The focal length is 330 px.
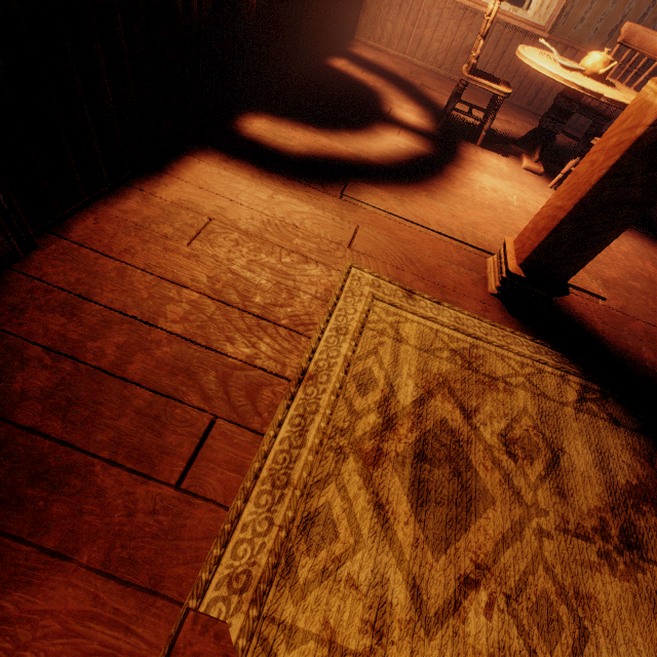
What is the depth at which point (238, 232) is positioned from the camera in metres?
1.80

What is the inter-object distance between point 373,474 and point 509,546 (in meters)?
0.52

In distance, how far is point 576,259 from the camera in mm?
1764

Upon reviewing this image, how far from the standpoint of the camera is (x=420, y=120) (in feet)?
12.0

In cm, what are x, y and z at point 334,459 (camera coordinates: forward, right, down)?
(116, 2, 46)

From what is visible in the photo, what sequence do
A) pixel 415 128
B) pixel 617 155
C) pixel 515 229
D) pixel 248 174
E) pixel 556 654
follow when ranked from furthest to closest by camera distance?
pixel 415 128, pixel 515 229, pixel 248 174, pixel 617 155, pixel 556 654

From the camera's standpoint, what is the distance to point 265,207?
1993mm

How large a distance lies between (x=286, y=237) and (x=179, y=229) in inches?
22.2

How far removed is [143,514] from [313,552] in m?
0.51

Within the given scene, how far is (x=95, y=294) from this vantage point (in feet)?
4.45

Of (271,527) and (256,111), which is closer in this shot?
(271,527)

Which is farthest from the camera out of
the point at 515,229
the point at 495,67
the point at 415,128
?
the point at 495,67

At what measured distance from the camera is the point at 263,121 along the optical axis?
2.69m

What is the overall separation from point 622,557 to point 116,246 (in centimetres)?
242

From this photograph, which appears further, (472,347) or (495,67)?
(495,67)

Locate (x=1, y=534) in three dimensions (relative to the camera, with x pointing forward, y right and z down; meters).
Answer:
(0.86, -0.86, 0.54)

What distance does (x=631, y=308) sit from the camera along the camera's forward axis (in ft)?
7.71

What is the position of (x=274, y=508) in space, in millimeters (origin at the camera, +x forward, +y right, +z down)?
(1030, -169, 565)

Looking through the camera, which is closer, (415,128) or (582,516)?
(582,516)

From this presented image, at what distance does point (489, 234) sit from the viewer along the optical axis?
2.44 meters

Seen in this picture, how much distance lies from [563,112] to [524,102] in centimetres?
243

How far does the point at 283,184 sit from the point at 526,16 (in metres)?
5.11

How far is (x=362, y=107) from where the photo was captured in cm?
346
